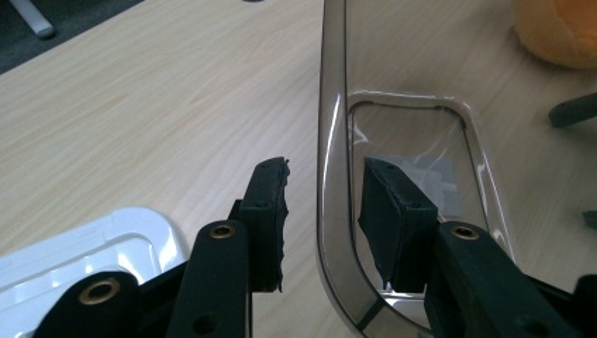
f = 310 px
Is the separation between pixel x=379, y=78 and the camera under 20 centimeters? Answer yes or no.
No.
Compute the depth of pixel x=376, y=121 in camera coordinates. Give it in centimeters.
~27.6 centimeters.
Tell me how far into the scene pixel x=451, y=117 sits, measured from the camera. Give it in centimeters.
~27.9 centimeters.
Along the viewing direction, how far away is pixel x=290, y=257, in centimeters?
~21.5 centimeters.
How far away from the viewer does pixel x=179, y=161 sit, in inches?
~10.0 inches.
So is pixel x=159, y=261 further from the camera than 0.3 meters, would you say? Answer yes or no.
No.
